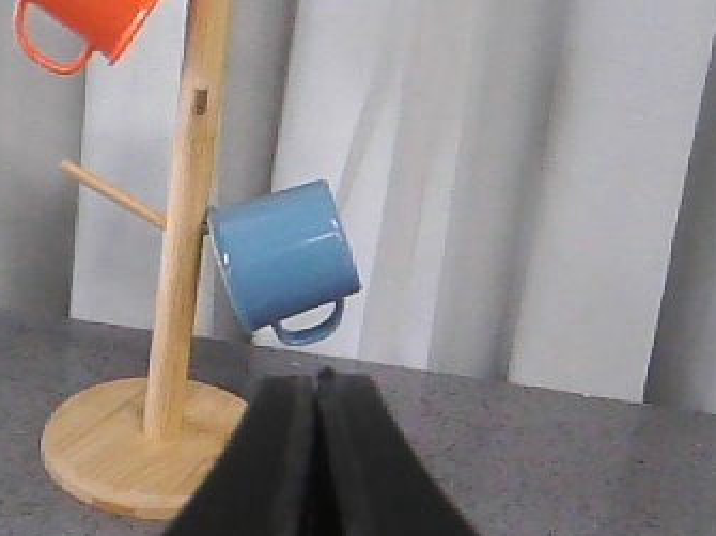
<question>The surface at (x=670, y=436) and the surface at (x=208, y=184): which one is nearer to the camera? Format: JSON</question>
<answer>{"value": "surface at (x=208, y=184)"}</answer>
<question>If I'm looking through this camera, how far away is the surface at (x=65, y=526)? I need it in metres. Format: JSON</question>
<answer>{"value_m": 0.529}</answer>
<question>For this image, determine the depth of the surface at (x=122, y=210). I need it in metres. Format: JSON</question>
<answer>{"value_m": 0.740}</answer>
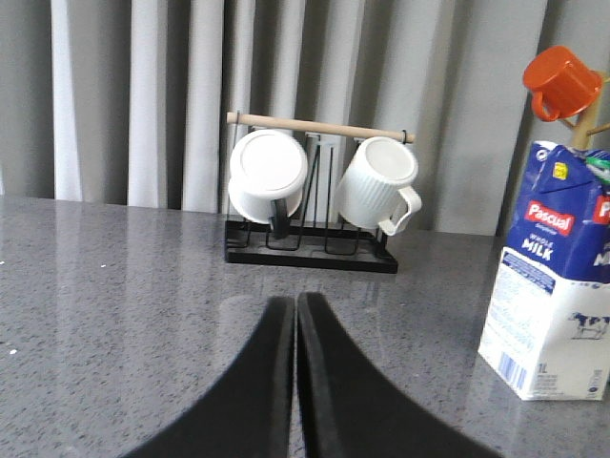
<question>The surface at (x=72, y=260) and the surface at (x=351, y=235): which one is nearer to the camera? Format: JSON</question>
<answer>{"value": "surface at (x=72, y=260)"}</answer>
<question>If I'm looking through this camera, how far away is the surface at (x=443, y=188)? I need it in metres. Format: JSON</question>
<answer>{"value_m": 0.822}</answer>
<question>For this image, determine the depth of the surface at (x=112, y=409). I need it in metres. Format: JSON</question>
<answer>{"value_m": 0.309}</answer>
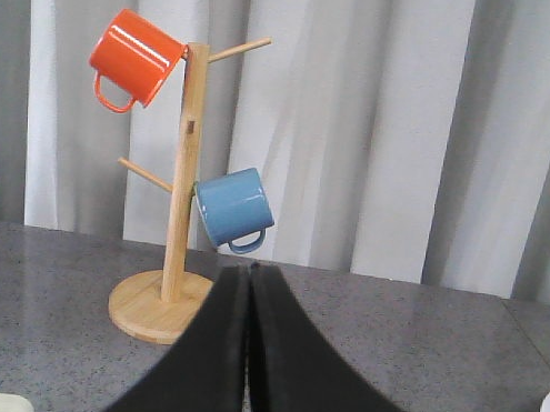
<question>The surface at (x=37, y=340) and the surface at (x=127, y=190): which one is nearer to the camera? Format: JSON</question>
<answer>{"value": "surface at (x=37, y=340)"}</answer>
<question>If I'm looking through this camera, how far away is the surface at (x=121, y=104)? I need it in metres. Format: JSON</question>
<answer>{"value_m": 0.738}</answer>
<question>For this image, determine the depth of the surface at (x=379, y=98). I need it in metres. Format: JSON</question>
<answer>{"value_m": 0.671}</answer>
